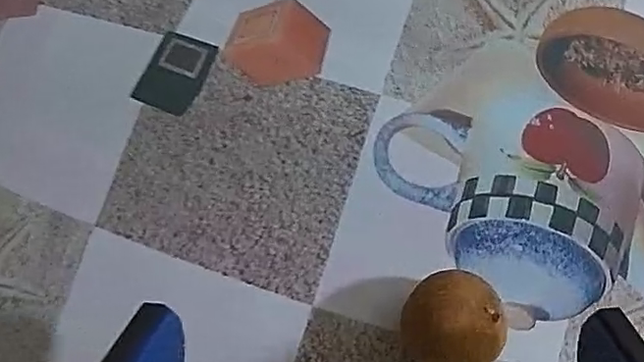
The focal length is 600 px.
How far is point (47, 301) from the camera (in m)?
0.147
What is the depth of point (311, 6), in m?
0.176
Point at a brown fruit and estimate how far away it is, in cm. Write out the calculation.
Location: (455, 325)
Edges: (401, 323), (506, 323)
Span in the image = 506 - 401 = 105 px
Physical span ~ 2.4 cm
Distance from the camera = focal length * physical span / span in the image = 600 * 2.4 / 105 = 13.7 cm
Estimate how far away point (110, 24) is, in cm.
17.5
